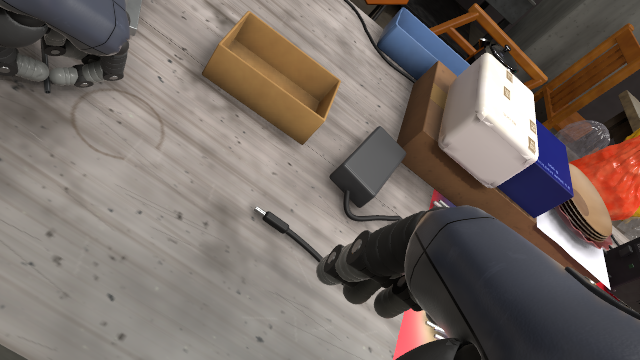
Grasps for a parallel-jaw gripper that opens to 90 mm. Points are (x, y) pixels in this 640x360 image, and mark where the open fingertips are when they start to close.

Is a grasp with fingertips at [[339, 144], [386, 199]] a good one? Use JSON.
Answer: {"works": true}

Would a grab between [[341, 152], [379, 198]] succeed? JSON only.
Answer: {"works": true}

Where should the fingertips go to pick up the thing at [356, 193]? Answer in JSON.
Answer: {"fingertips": [[340, 150], [383, 195]]}

